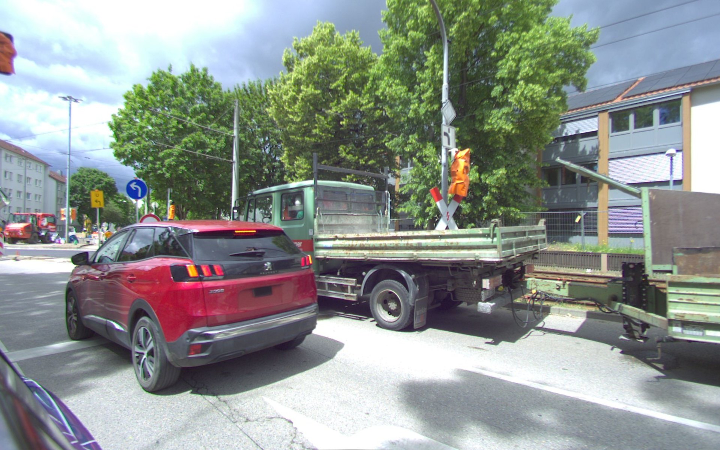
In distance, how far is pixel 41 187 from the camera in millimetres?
72670

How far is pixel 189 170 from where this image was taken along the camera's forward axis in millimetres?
28061

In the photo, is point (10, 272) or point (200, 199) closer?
point (10, 272)

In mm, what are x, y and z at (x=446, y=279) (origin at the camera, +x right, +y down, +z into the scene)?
(1357, 795, 5534)

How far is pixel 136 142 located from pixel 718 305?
101 ft

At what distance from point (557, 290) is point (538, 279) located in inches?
10.2

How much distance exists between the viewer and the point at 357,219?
728 centimetres

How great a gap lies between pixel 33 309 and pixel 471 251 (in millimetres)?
8689

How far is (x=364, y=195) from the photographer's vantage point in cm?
752

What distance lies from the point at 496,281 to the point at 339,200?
3.18m

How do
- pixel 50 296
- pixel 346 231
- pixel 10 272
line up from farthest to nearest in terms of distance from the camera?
pixel 10 272 > pixel 50 296 > pixel 346 231

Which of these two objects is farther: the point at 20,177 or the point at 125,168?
the point at 20,177

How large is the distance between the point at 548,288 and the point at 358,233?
3.48 metres

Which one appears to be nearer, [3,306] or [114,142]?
[3,306]

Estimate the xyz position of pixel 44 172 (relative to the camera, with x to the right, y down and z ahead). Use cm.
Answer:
(-6099, -980, 7354)

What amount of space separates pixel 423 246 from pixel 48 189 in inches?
3730

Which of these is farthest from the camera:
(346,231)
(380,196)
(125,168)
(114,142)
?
(114,142)

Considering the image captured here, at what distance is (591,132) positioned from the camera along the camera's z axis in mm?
22283

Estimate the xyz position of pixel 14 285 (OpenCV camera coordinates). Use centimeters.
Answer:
(-1026, 180, 1128)

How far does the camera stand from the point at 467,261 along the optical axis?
4.64 meters

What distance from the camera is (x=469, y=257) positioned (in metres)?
4.59

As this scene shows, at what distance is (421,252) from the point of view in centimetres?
501

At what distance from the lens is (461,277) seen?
5.36 metres
